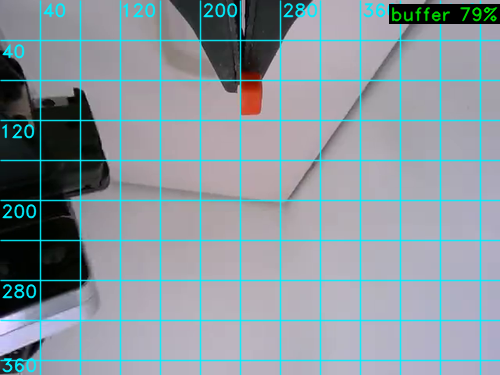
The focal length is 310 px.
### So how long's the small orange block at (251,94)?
~1.1 cm

